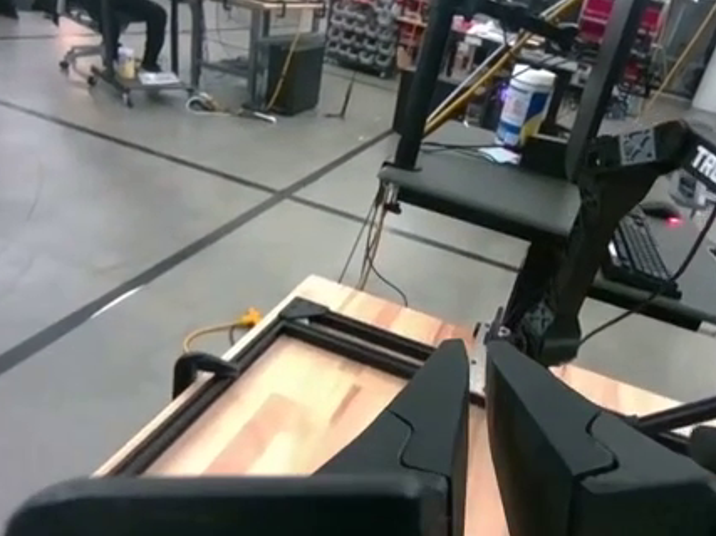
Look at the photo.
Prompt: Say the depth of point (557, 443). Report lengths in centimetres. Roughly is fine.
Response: roughly 6 centimetres

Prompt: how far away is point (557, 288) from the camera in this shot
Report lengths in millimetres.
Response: roughly 651 millimetres

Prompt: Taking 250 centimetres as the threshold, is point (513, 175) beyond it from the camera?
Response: no

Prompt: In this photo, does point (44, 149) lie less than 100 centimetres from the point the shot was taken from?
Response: no

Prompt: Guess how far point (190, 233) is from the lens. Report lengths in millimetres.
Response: roughly 2758 millimetres

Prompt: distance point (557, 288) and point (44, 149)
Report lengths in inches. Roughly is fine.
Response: roughly 135 inches

